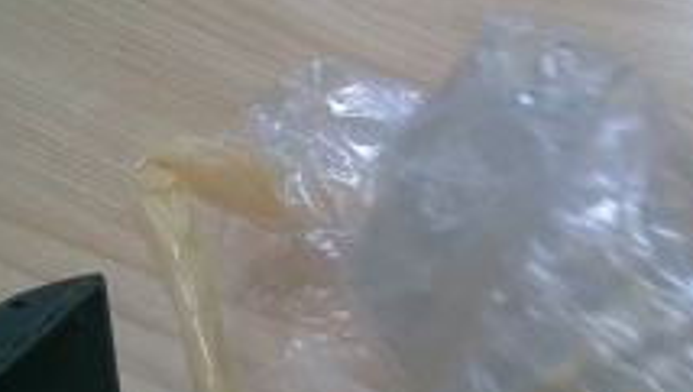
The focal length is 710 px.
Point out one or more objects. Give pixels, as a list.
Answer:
- bag [548, 293]

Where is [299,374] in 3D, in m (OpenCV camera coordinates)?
(-0.010, 0.037, 0.144)

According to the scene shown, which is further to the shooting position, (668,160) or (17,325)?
(668,160)

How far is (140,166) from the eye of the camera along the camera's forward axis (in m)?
0.180

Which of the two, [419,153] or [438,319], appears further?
[419,153]

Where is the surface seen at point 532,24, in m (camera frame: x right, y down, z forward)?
(0.053, -0.048, 0.200)

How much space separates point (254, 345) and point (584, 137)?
90 mm

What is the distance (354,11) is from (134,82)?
0.217ft

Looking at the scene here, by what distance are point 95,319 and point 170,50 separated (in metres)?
0.136

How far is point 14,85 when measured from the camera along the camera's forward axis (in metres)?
0.207

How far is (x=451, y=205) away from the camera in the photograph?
0.503 feet

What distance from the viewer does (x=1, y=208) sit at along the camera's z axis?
0.180 meters

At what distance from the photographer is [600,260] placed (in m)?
0.129

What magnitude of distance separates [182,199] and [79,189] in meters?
0.029

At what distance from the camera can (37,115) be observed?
0.652 ft

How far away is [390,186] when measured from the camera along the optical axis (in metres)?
0.165

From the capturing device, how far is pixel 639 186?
0.511ft

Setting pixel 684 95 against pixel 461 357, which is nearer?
pixel 461 357
